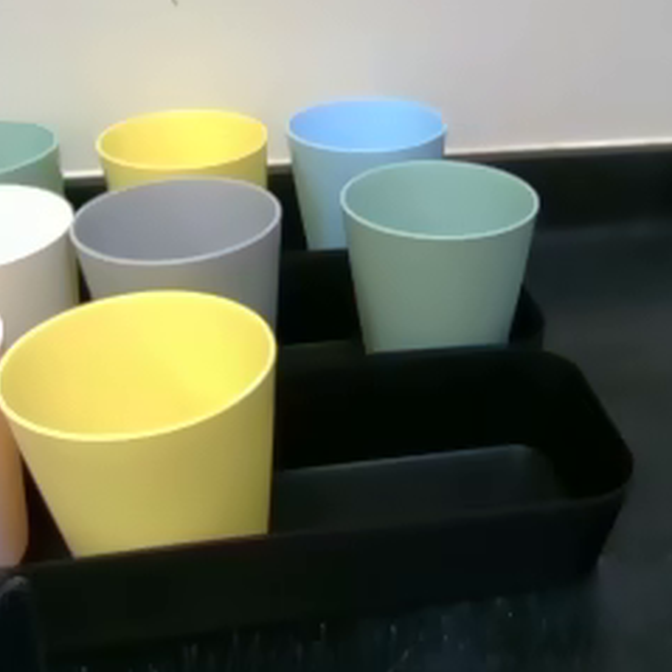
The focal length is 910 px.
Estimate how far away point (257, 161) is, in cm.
39.9
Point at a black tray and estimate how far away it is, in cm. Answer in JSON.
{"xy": [451, 454], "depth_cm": 35.6}
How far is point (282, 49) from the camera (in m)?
0.467
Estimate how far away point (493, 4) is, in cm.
46.8
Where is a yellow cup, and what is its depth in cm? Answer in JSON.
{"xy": [133, 386], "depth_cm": 29.5}
